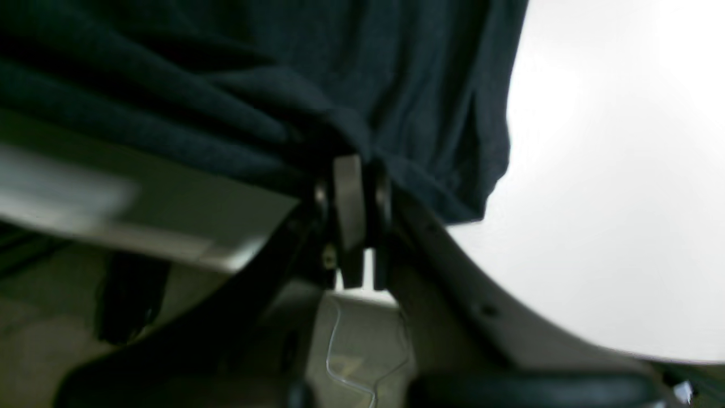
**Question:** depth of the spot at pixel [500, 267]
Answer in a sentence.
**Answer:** In camera coordinates, the spot at pixel [500, 267] has a depth of 8.3 inches.

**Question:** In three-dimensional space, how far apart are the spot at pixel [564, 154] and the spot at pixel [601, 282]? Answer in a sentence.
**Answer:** A straight line from the spot at pixel [564, 154] to the spot at pixel [601, 282] would be 4.6 inches long.

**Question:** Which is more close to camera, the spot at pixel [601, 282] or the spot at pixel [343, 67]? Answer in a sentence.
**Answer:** When the spot at pixel [601, 282] and the spot at pixel [343, 67] are compared by distance to the camera, the closer is the spot at pixel [343, 67].

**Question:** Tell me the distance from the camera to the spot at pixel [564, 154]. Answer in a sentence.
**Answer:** In this image, the depth of the spot at pixel [564, 154] is roughly 8.4 inches.

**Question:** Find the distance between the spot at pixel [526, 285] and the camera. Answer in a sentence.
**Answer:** Judging by eye, the spot at pixel [526, 285] is 8.8 inches from the camera.

